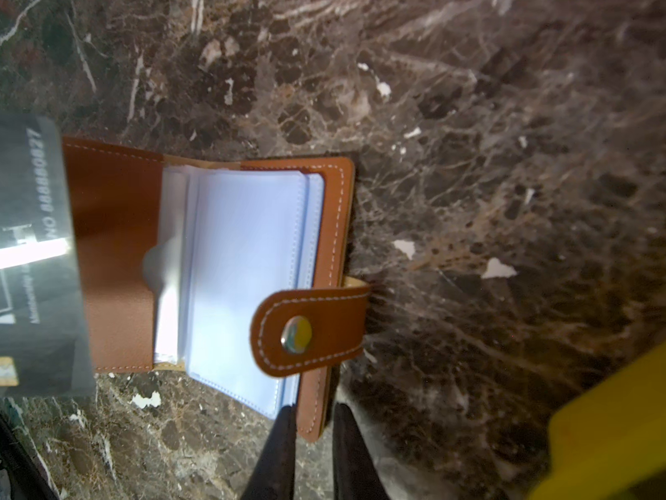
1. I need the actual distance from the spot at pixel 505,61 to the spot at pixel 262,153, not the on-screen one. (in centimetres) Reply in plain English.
In the real scene, the spot at pixel 505,61 and the spot at pixel 262,153 are separated by 9.4 centimetres, point to point.
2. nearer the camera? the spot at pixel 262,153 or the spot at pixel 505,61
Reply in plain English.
In the depth comparison of the spot at pixel 262,153 and the spot at pixel 505,61, the closer one is the spot at pixel 505,61.
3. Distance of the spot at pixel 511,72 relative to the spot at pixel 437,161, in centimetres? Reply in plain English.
A string stretched from the spot at pixel 437,161 to the spot at pixel 511,72 would measure 3.0 centimetres.
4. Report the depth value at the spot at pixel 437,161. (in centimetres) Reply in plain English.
Measured from the camera, the spot at pixel 437,161 is 9.8 centimetres away.
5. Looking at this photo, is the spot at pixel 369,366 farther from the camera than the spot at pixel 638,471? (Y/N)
Y.
